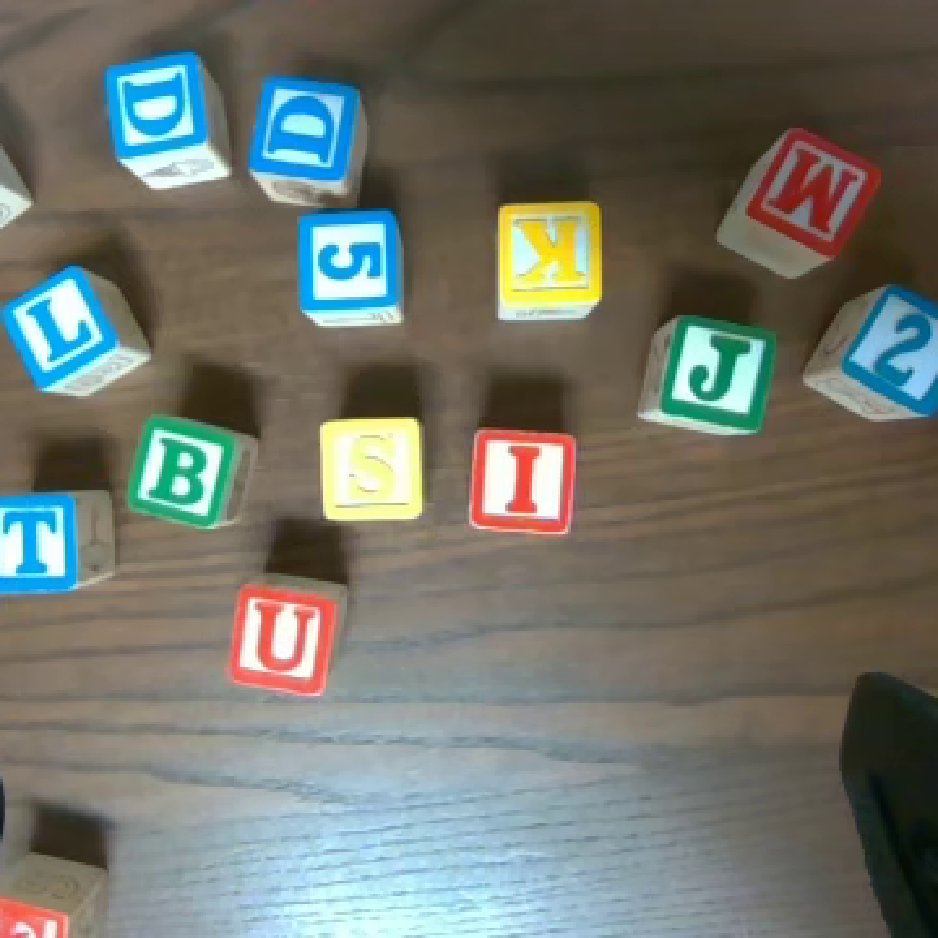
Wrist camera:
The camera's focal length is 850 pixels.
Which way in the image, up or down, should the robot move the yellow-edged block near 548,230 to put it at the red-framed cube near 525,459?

down

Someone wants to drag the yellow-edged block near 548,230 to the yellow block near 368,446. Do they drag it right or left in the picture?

left

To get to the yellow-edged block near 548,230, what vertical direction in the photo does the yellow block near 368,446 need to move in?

up

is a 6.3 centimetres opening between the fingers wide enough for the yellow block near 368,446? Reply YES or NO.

YES

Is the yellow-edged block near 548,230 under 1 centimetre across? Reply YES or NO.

NO

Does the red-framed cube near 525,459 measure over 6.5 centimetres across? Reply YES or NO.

NO

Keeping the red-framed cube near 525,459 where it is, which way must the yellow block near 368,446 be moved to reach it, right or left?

right

